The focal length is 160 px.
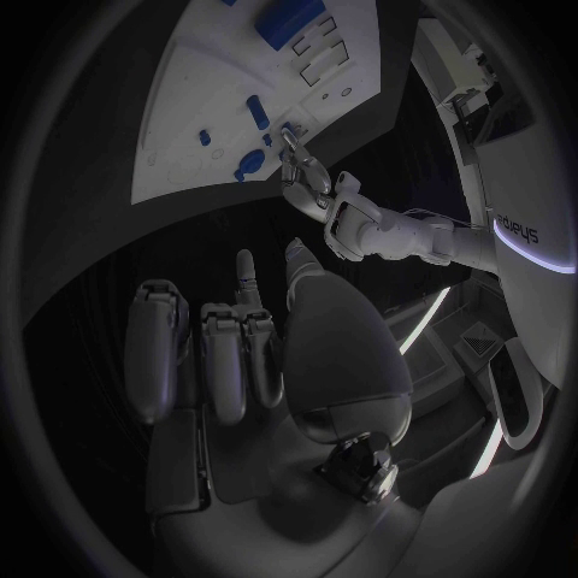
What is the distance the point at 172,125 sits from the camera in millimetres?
113

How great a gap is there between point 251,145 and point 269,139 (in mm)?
34

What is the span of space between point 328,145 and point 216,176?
0.340 metres

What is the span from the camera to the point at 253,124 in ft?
0.637

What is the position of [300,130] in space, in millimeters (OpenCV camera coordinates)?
(32, -241, 257)

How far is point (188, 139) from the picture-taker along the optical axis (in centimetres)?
14.6

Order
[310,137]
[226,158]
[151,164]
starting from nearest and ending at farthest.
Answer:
[151,164], [226,158], [310,137]

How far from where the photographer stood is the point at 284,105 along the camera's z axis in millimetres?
182

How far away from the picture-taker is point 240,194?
1.456 ft

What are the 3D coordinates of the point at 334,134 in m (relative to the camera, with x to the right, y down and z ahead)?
(0.134, -0.327, 0.350)

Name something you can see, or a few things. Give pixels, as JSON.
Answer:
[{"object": "board", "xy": [193, 98]}]

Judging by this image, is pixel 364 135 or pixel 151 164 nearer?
pixel 151 164

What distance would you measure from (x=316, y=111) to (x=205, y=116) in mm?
192

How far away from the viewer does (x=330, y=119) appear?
267 millimetres

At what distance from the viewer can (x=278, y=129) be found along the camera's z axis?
0.228 meters

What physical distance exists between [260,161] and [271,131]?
0.068 m

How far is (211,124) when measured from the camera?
147 mm

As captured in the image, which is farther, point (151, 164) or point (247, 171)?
point (247, 171)
